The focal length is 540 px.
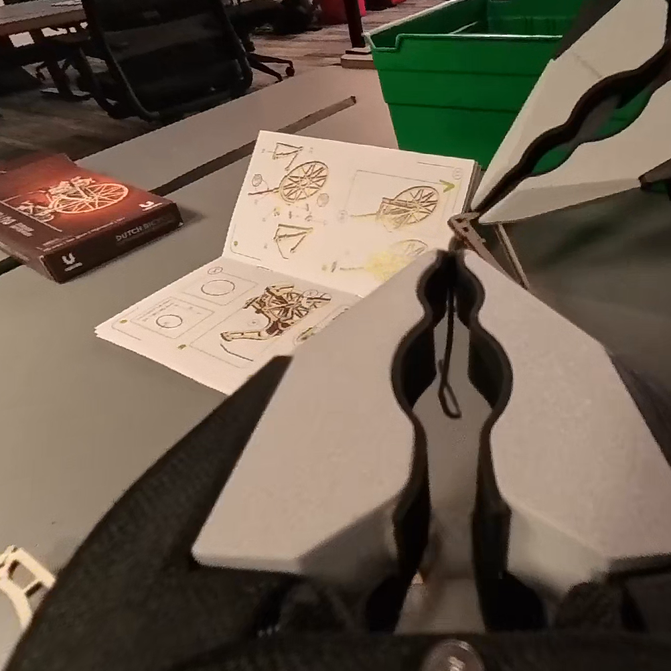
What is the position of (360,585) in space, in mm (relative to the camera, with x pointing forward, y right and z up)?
(72, 4, -32)

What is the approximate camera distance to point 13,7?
238.9cm

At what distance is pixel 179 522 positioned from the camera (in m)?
0.07

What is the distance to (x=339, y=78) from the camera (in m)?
0.72

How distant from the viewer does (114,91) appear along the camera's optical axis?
81.79 inches

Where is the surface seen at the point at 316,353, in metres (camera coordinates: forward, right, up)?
(0.100, -0.002, -0.003)

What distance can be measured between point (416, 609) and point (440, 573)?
13 mm

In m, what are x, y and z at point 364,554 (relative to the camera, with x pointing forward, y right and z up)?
(0.069, 0.005, -0.027)

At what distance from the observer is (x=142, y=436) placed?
265 millimetres

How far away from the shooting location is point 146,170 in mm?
548

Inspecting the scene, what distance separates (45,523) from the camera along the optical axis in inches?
9.43

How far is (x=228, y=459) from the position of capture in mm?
83

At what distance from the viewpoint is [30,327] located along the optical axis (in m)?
0.36
